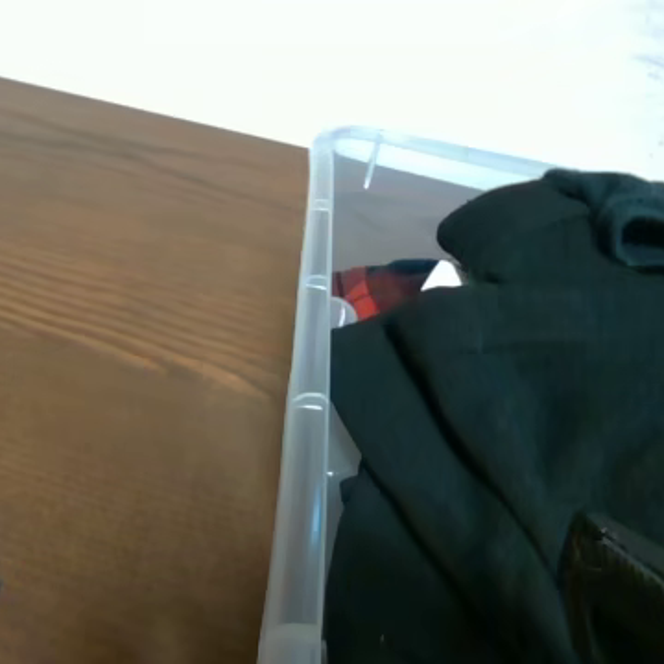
Is the container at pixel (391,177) within 1.2 inches of the gripper's line of approach? Reply YES or NO. -> NO
Relative to where the hand is now, is the black garment at pixel (559,390) left or right? -> right
Tool tip moves 5 inches along its heading. Still short of the container afterwards? Reply YES or NO. -> YES
how far do the fingers have to go forward to get to the black garment at pixel (559,390)
Answer in inches. Leave out the unit. -> 2.5
